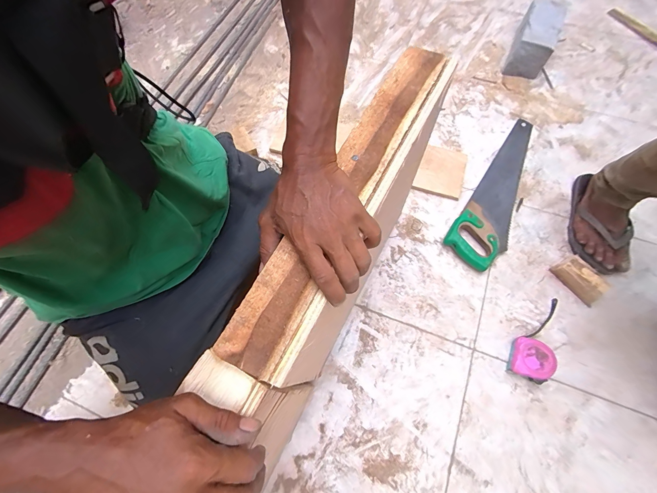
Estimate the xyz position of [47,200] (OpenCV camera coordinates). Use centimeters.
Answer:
(-20.7, -3.4, 22.3)

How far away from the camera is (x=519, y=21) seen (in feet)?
3.59

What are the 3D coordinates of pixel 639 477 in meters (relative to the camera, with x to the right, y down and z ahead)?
(0.573, 0.427, 0.560)

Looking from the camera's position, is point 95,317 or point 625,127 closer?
point 95,317

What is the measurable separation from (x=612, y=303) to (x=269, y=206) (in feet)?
2.64

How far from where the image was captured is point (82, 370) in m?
0.65

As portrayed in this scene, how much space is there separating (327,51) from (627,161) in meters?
0.68

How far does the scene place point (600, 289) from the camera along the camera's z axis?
0.65 metres

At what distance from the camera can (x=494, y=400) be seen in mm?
614

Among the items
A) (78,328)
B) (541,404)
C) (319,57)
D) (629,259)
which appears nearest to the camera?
(319,57)

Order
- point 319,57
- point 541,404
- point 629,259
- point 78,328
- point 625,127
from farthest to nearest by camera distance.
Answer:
point 625,127 → point 629,259 → point 541,404 → point 78,328 → point 319,57

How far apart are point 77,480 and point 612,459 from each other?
0.83 metres

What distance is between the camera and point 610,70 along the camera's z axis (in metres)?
0.98

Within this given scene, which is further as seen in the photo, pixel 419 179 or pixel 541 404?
pixel 419 179

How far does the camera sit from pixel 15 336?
2.213 ft

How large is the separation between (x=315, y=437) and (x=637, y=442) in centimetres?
61.7

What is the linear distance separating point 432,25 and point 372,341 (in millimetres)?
1193

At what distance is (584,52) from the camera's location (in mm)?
1018

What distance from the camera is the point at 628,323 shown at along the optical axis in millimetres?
663

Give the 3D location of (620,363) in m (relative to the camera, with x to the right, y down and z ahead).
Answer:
(0.602, 0.242, 0.627)

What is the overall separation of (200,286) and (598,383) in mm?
791

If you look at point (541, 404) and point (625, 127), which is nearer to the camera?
point (541, 404)

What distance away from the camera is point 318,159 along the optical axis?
30.2 cm
